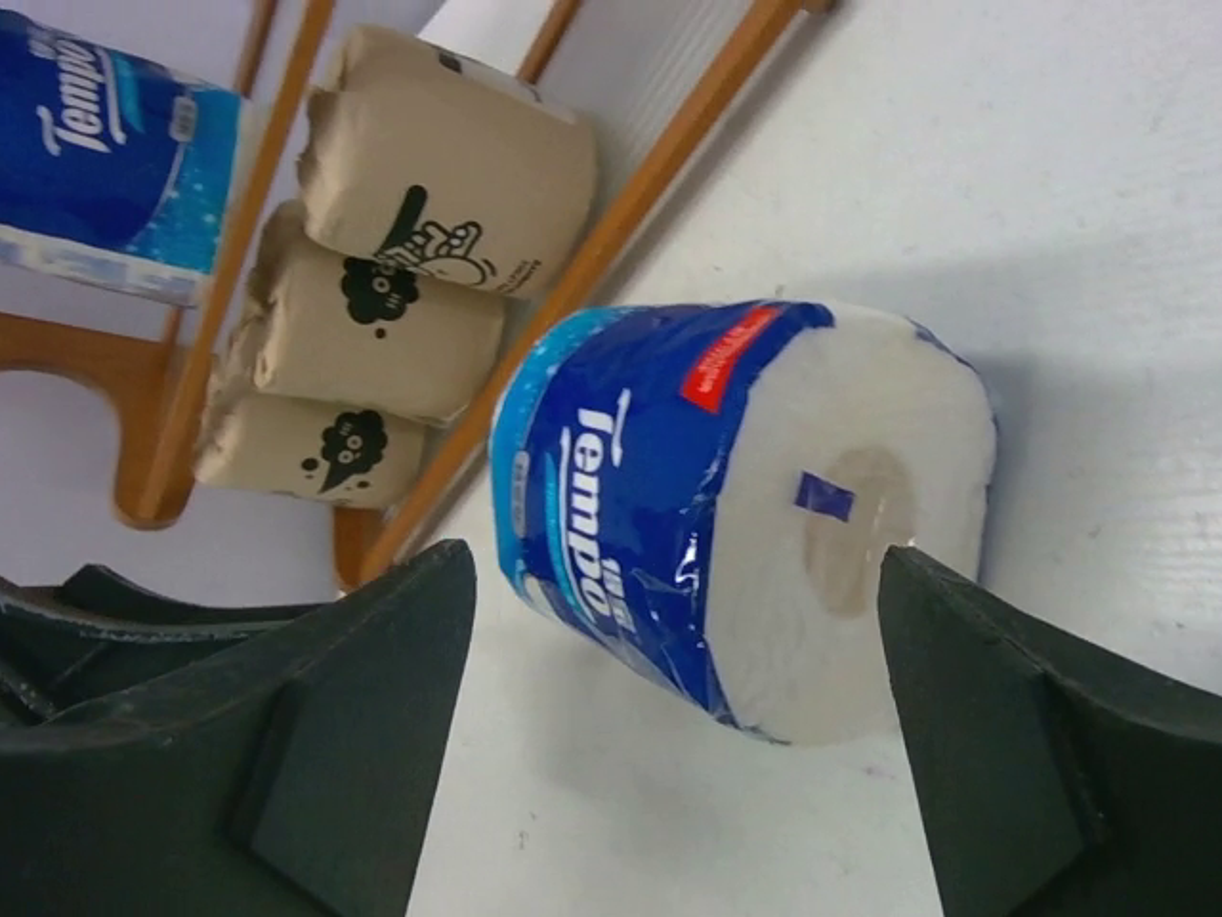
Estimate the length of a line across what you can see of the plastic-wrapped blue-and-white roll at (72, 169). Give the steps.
Physical span ≈ 10.3 cm
Edges: (43, 272), (108, 48)
Span in the image = √((108 - 43)² + (272 - 48)²) = 233 px
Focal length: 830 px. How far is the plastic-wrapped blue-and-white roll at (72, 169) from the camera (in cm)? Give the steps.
Distance = focal length × physical span / span in the image = 830 × 10.3 / 233 = 36.7 cm
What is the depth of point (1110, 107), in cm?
21.8
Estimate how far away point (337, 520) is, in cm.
59.6
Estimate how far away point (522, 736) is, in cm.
42.3
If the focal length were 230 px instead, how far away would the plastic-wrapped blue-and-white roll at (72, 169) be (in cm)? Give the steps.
Distance = focal length × physical span / span in the image = 230 × 10.3 / 233 = 10.2 cm
